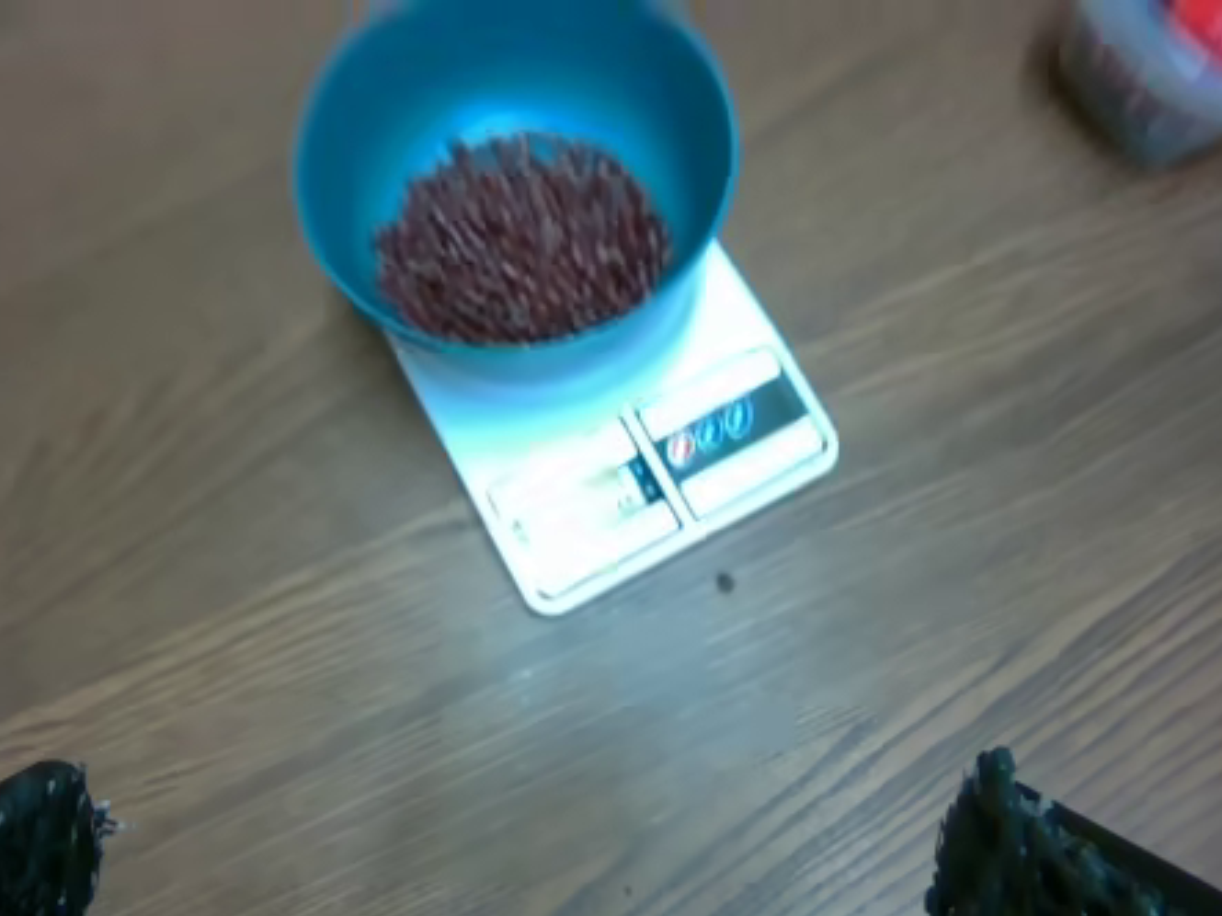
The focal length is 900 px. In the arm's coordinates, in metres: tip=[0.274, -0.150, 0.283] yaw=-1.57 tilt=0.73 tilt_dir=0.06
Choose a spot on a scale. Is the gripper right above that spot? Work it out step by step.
Scale: at (611, 511)
Going straight down, the gripper lands at: (567, 769)
Offset right in the picture ≈ 0.019 m
Offset up in the picture ≈ 0.107 m
Picture right, in the arm's axes = (cos(yaw), sin(yaw)) = (cos(-1.57), sin(-1.57)) = (0.001, -1.000)
Picture up, in the arm's axes = (-sin(yaw), cos(yaw)) = (1.000, 0.001)
Move = offset right × picture right + offset up × picture up = 0.019 × (0.001, -1.000) + 0.107 × (1.000, 0.001) = (0.107, -0.019) m
Target = tip + move = (0.274, -0.150) + (0.107, -0.019) = (0.381, -0.169) m
Length of the move = √(0.107² + (-0.019)²) = 0.109 m
Lined up (within 0.02 m)? 0.109 ≥ 0.02, so no
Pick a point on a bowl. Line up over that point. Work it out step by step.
Bowl: at (337, 191)
Going straight down, the gripper lands at: (567, 769)
Offset right in the picture ≈ -0.093 m
Offset up in the picture ≈ 0.227 m
Picture right, in the arm's axes = (cos(yaw), sin(yaw)) = (cos(-1.57), sin(-1.57)) = (0.001, -1.000)
Picture up, in the arm's axes = (-sin(yaw), cos(yaw)) = (1.000, 0.001)
Move = offset right × picture right + offset up × picture up = -0.093 × (0.001, -1.000) + 0.227 × (1.000, 0.001) = (0.227, 0.093) m
Target = tip + move = (0.274, -0.150) + (0.227, 0.093) = (0.501, -0.057) m
Length of the move = √(0.227² + 0.093²) = 0.245 m
Lined up to begin with (within 0.02 m)? 0.245 ≥ 0.02, so no
